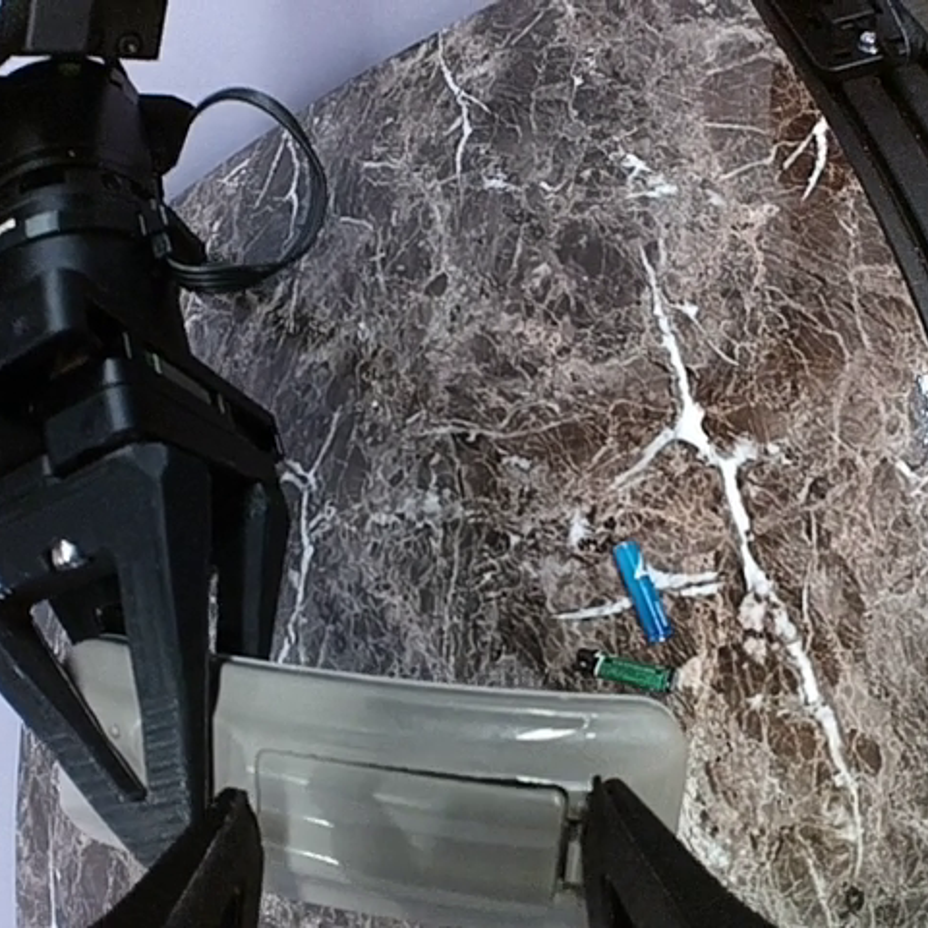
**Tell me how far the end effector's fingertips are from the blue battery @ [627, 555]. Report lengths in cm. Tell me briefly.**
Around 18.8 cm to the blue battery @ [627, 555].

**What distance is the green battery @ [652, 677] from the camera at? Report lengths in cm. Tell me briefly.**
Depth: 23.3 cm.

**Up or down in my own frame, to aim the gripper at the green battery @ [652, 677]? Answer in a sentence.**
It's down.

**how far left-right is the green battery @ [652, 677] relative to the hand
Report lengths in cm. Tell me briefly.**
9.0 cm right or so.

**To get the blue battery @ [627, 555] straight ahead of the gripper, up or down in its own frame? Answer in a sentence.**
Shift down.

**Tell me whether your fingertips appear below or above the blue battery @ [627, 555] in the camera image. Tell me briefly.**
The fingertips appear below the blue battery @ [627, 555] in the camera image.

